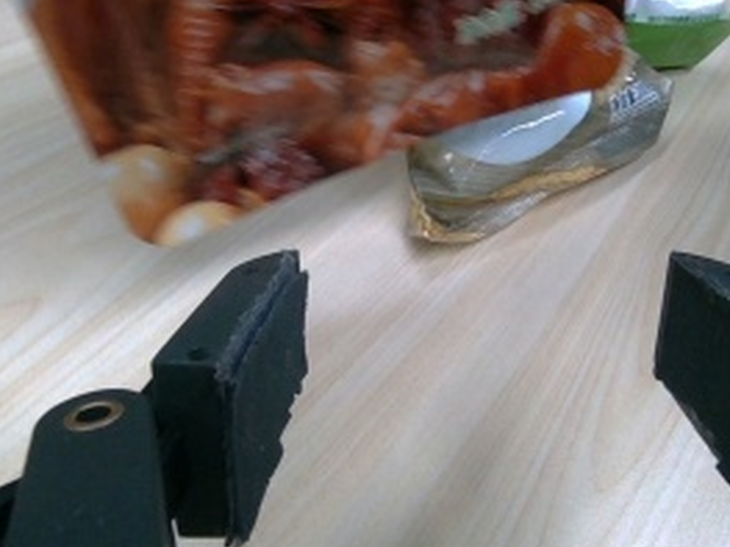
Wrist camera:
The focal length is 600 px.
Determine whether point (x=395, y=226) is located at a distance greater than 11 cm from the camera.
yes

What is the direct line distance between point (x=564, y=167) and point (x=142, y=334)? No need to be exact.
16 cm

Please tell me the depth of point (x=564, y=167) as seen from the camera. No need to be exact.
23 cm

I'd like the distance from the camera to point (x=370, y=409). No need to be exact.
18 cm

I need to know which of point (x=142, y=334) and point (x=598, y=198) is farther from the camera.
point (x=598, y=198)

